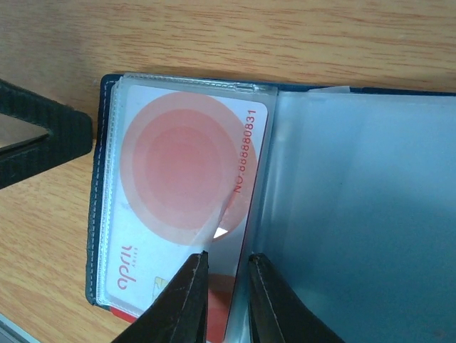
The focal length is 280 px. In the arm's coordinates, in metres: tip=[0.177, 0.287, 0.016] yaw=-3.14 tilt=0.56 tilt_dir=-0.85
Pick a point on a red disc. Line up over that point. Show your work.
Red disc: pixel (189, 185)
Going straight down, the gripper lands at: (227, 269)
Gap right in the picture ≈ -0.013 m
Gap up in the picture ≈ 0.028 m
Picture right, in the arm's axes = (cos(yaw), sin(yaw)) = (cos(-3.14), sin(-3.14)) = (-1.000, -0.002)
Picture up, in the arm's axes = (-sin(yaw), cos(yaw)) = (0.002, -1.000)
Move = gap right × picture right + gap up × picture up = -0.013 × (-1.000, -0.002) + 0.028 × (0.002, -1.000) = (0.013, -0.028) m
Target = tip + move = (0.177, 0.287) + (0.013, -0.028) = (0.190, 0.259) m
Length of the move = √(0.013² + (-0.028)²) = 0.031 m
Lined up before the move (within 0.02 m)? 0.031 ≥ 0.02, so no
